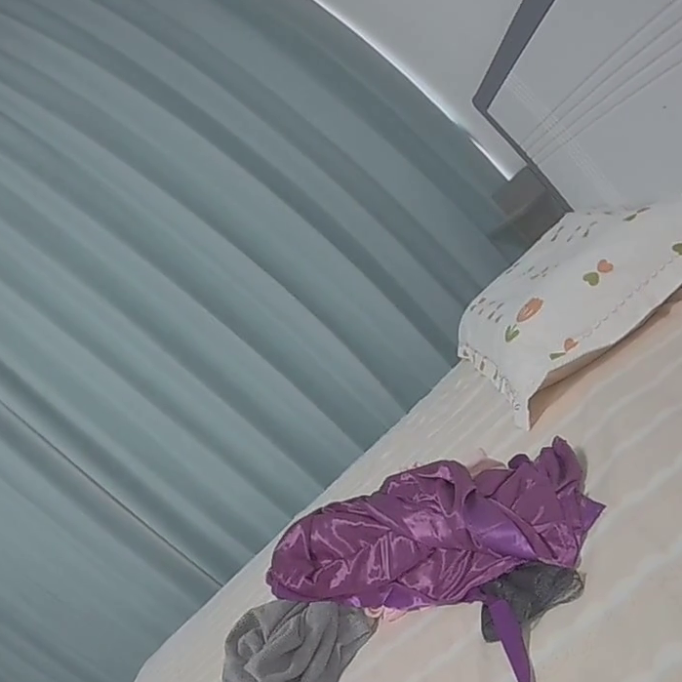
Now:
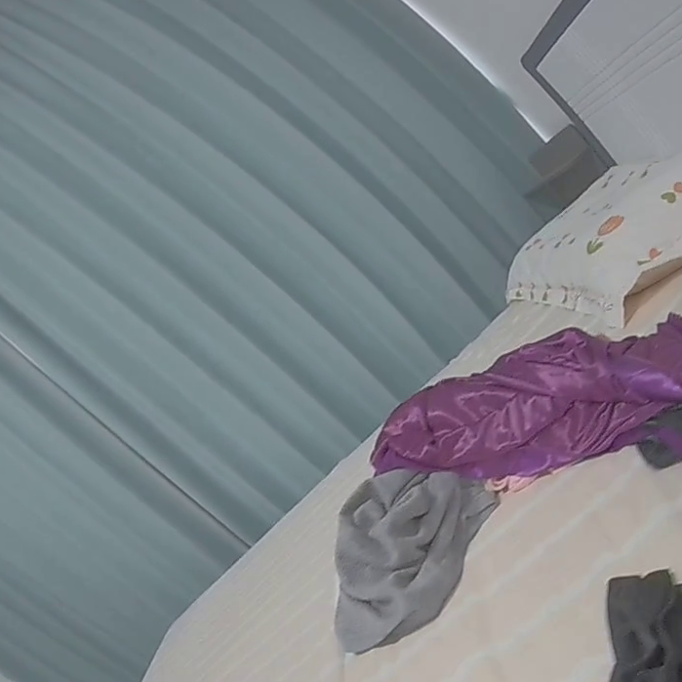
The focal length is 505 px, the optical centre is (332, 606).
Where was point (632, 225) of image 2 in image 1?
[550, 311]
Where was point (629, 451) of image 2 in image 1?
[476, 609]
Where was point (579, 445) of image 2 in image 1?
[441, 589]
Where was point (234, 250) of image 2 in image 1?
[196, 300]
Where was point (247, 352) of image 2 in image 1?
[212, 400]
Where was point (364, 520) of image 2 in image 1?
[244, 651]
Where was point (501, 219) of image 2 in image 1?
[465, 261]
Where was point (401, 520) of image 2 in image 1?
[273, 656]
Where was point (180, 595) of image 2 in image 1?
[157, 628]
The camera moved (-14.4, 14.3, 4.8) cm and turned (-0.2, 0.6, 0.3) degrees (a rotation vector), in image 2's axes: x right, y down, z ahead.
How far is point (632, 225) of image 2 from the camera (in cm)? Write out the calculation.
Same point in image 1: (550, 311)
Lens distortion: too large to triangulate
Depth ≈ 55.2 cm
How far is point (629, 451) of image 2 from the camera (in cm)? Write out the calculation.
Same point in image 1: (476, 609)
Lens distortion: too large to triangulate
Depth ≈ 41.6 cm
